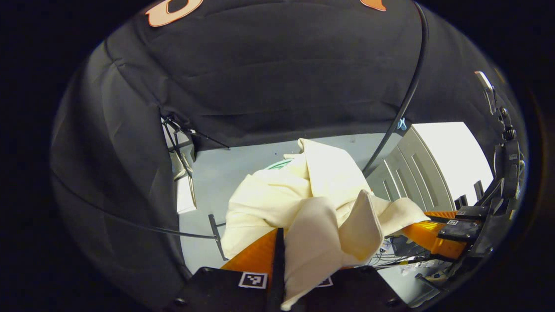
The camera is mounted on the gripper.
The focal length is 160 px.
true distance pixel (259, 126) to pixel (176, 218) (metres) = 0.866
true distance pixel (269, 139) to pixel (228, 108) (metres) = 0.356
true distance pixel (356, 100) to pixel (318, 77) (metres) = 0.274
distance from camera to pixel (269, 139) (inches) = 40.4
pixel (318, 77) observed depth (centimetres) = 66.2
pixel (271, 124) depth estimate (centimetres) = 94.2
